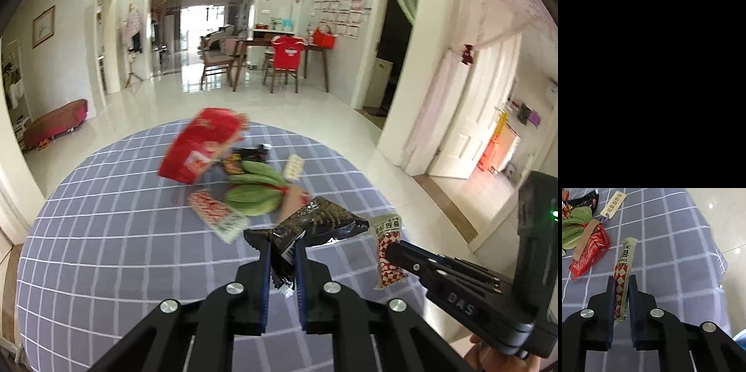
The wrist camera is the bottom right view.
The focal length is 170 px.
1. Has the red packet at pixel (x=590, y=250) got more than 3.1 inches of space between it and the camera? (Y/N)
Y
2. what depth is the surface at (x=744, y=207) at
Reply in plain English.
The surface at (x=744, y=207) sits 40.8 inches from the camera.
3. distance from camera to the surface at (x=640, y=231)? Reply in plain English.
From the look of it, the surface at (x=640, y=231) is 8.0 inches from the camera.
